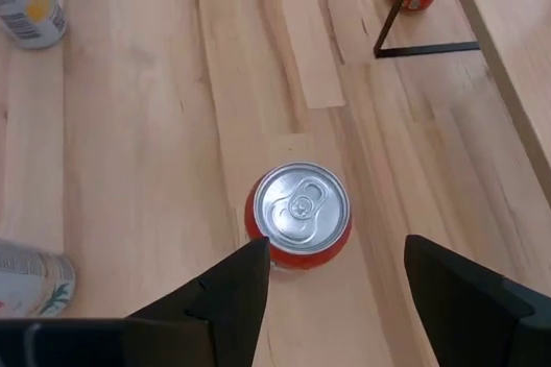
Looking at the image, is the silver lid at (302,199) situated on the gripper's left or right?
left
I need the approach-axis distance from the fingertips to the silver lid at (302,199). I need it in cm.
8.2 centimeters
